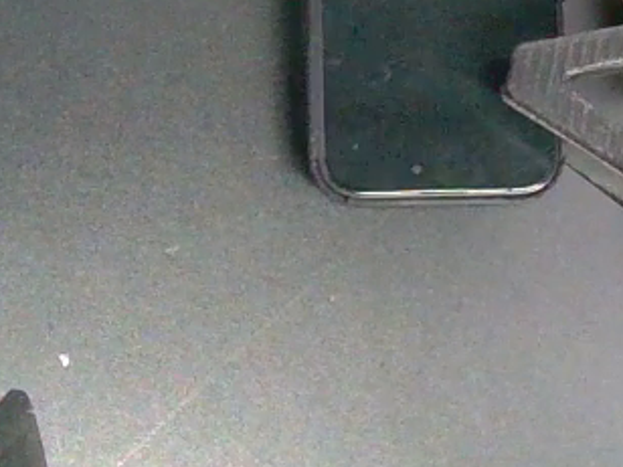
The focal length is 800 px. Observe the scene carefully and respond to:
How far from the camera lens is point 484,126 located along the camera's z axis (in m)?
0.23

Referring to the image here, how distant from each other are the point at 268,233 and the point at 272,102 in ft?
0.12

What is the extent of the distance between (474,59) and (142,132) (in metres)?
0.10

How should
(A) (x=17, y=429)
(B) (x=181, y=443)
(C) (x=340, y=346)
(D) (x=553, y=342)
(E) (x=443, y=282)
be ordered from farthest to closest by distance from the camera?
1. (D) (x=553, y=342)
2. (E) (x=443, y=282)
3. (C) (x=340, y=346)
4. (B) (x=181, y=443)
5. (A) (x=17, y=429)

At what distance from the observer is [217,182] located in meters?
0.21

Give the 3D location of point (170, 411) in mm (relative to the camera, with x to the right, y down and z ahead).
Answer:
(-34, 44, 207)

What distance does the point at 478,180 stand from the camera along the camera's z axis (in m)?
0.23

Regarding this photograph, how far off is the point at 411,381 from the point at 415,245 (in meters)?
0.04

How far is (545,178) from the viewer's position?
23.6cm

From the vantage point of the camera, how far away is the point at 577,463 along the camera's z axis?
12.07 inches

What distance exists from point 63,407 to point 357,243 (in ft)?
0.30

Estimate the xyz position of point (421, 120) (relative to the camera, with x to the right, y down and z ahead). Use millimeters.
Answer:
(32, -33, 228)

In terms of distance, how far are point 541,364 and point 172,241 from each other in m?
0.15

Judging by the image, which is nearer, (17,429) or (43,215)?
(17,429)

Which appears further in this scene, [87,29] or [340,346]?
[340,346]

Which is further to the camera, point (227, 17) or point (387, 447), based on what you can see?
point (387, 447)

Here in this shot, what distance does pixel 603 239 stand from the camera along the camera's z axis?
314 millimetres

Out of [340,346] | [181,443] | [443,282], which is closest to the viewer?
[181,443]

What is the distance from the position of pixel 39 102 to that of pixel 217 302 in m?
0.07

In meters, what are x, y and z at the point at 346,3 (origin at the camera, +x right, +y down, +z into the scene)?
(0.010, -0.065, 0.221)

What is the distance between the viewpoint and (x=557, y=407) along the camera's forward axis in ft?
0.98

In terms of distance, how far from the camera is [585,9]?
30.3cm

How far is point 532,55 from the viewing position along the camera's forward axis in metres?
0.20
